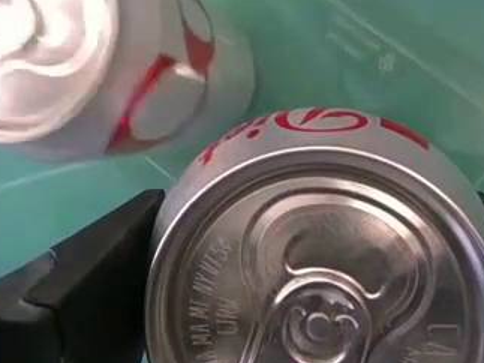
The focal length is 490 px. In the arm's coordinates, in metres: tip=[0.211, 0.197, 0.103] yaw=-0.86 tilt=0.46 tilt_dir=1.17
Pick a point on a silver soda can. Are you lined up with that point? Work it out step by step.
Silver soda can: at (325, 266)
Spot straight below the gripper: (314, 212)
Error right in the image: about 0.006 m
Error up in the image: about -0.005 m
Image right, in the arm's axes = (cos(yaw), sin(yaw)) = (cos(-0.86), sin(-0.86)) = (0.652, -0.758)
Image up, in the arm's axes = (-sin(yaw), cos(yaw)) = (0.758, 0.652)
Move = error right * image right + error up * image up = 0.006 * (0.652, -0.758) + (-0.005) * (0.758, 0.652) = (0.000, -0.008) m
Goal = tip + move = (0.211, 0.197) + (0.000, -0.008) = (0.211, 0.189) m
Length of the move = sqrt(0.000^2 + (-0.008)^2) = 0.008 m
Lined up (within 0.02 m)? 0.008 < 0.02, so yes
